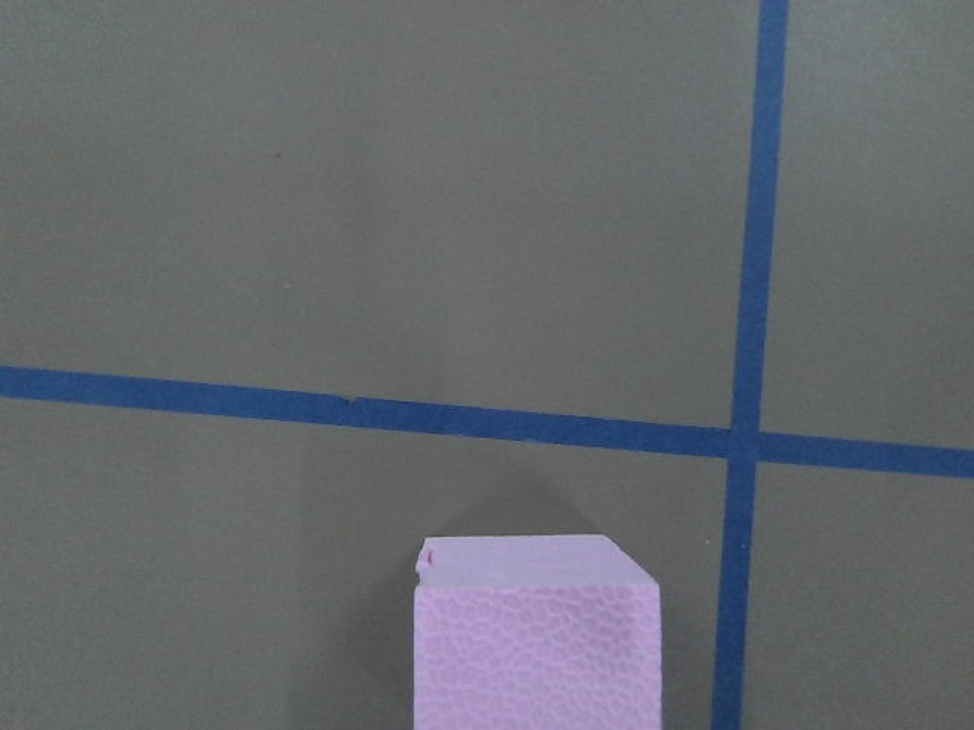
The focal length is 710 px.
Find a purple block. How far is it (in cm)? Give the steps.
Location: (536, 637)
Edges: (414, 632), (659, 632)
Apparent size = 659 - 414 = 245 px
Physical size ≈ 5.8 cm
Depth = focal length · physical size / apparent size = 710 · 5.8 / 245 = 16.8 cm
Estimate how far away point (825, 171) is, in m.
0.244
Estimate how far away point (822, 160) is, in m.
0.244
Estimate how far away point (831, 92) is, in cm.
24.4
